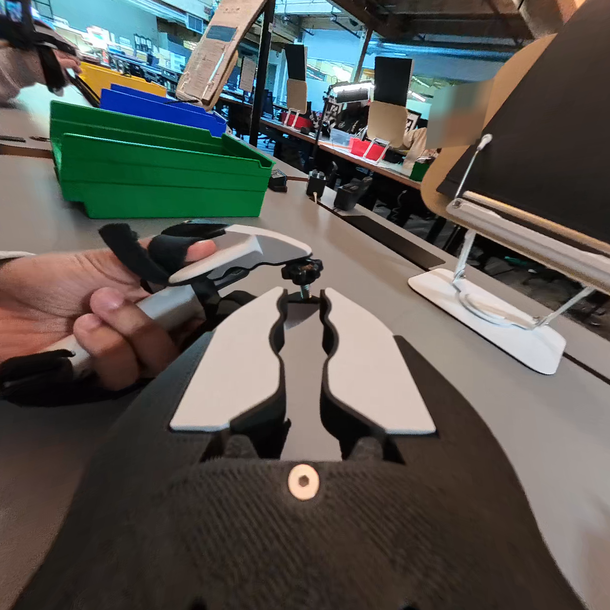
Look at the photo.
From the lens, pixel 155,43 is about 4.59 m away.
For pixel 113,328 versus pixel 240,192, the deeper object is pixel 240,192.
The estimated distance from pixel 113,328 to pixel 354,226 is 0.57 m.
